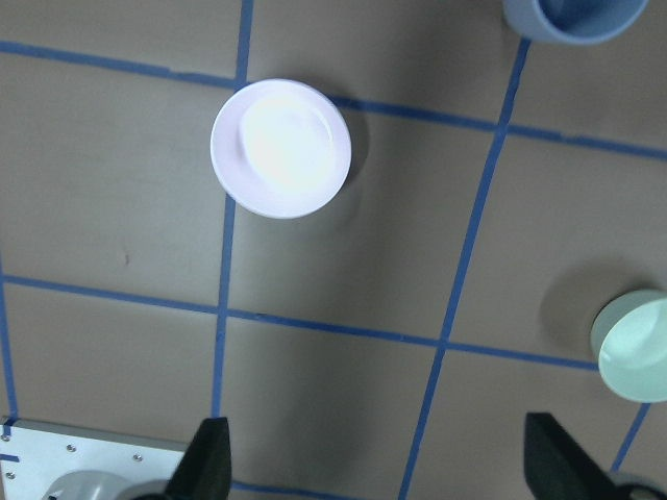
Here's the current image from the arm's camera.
Please identify which of the point at (x=191, y=35) and the point at (x=299, y=368) is nearest the camera.
point at (x=191, y=35)
Give me the range from the camera to the point at (x=55, y=442). [metres] Number only.
0.582
What distance separates the point at (x=191, y=35) from the point at (x=299, y=368) in metres? Number only.
0.353
What is the depth value of the point at (x=397, y=404) in metres? Number only.
0.557
Is the point at (x=3, y=229) farther from the camera than the point at (x=151, y=21), or is it the other way around?
point at (x=3, y=229)
Estimate how far from the lens the point at (x=388, y=104) is. [metres] Number only.
0.439
How far is the point at (x=151, y=21) located from the point at (x=55, y=442) in metres? Number only.
0.494
Compute the norm of the vector from the point at (x=3, y=229) to the point at (x=388, y=104). [metres] Number only.
0.408
